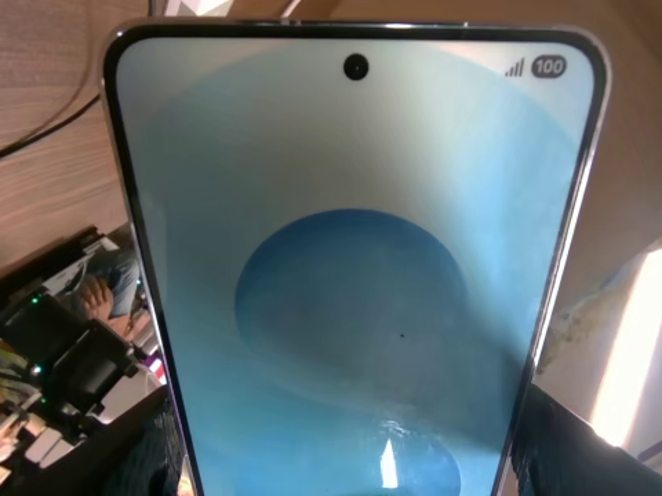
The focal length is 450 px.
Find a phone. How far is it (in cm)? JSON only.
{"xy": [355, 157], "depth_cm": 6.8}
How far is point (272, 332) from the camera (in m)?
0.081
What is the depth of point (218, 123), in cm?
6.6
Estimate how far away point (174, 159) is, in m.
0.068
